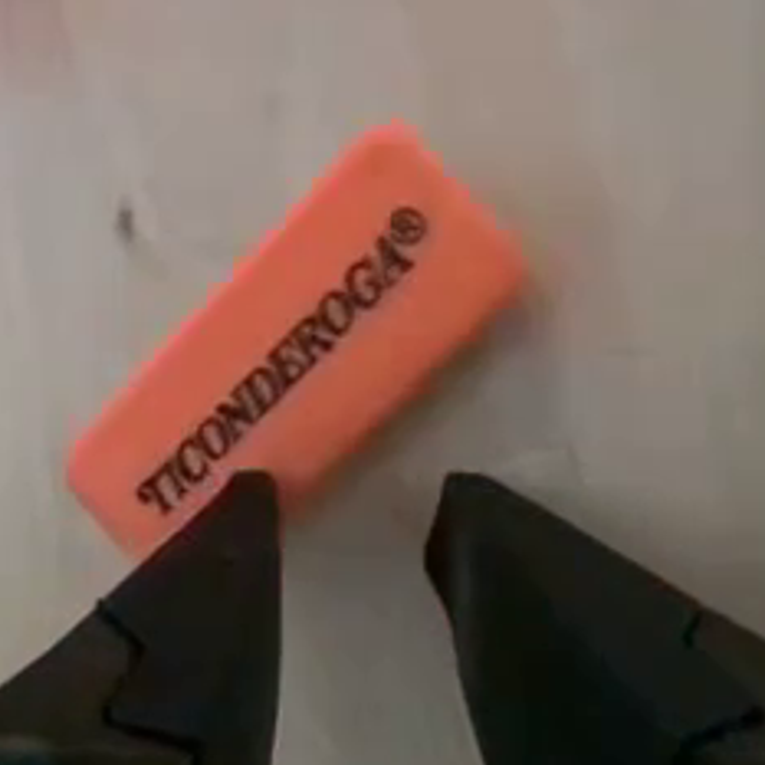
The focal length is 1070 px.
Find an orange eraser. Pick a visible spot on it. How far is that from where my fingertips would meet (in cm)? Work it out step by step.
Where the fingertips would meet: at (386, 523), depth ≈ 10.9 cm
Orange eraser: at (293, 339), depth ≈ 9.4 cm
Forward = object depth - fingertip depth = 9.4 - 10.9 = -1.5 cm
Right of the fingertips ≈ -1.0 cm
Down from the fingertips ≈ -1.9 cm
Straight-line distance = sqrt(forward^2 + right^2 + down^2) = sqrt((-1.5)^2 + (-1.0)^2 + (-1.9)^2) = 2.6 cm
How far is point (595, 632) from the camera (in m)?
0.073
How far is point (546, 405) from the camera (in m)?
0.088
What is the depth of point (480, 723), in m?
0.094
